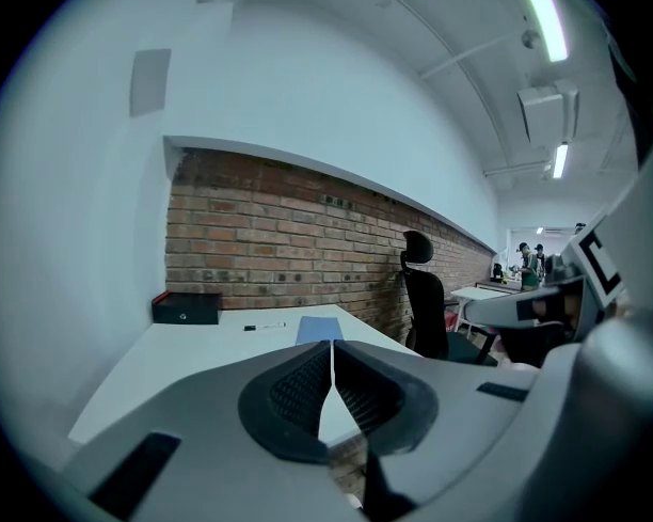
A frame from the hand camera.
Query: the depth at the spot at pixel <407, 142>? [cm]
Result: Approx. 88.8 cm
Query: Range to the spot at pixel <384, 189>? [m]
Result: Approx. 0.855 m
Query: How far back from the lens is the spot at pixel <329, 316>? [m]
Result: Approx. 0.696 m
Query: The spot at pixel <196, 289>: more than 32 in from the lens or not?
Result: No
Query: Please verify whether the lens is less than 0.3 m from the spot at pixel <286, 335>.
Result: No
